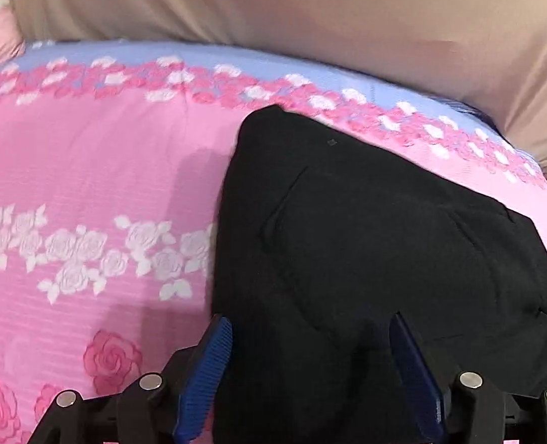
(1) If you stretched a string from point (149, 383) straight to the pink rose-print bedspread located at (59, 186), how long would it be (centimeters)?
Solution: About 22.3 cm.
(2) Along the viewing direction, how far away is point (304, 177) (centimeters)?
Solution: Somewhere near 20.1 cm.
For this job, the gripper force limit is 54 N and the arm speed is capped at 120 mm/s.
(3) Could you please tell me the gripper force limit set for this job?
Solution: The gripper force limit for this job is 54 N.
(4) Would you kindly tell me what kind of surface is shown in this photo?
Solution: It is a pink fabric surface printed with roses, with a blue band near the far edge.
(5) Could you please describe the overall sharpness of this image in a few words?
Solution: Slightly soft, but clear enough.
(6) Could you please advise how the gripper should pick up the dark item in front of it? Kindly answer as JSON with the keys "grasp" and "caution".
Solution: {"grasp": "pinch a fold or edge of the fabric gently and lift slowly", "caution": "avoid catching the cloth underneath"}
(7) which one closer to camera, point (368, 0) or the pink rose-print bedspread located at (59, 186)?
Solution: The pink rose-print bedspread located at (59, 186).
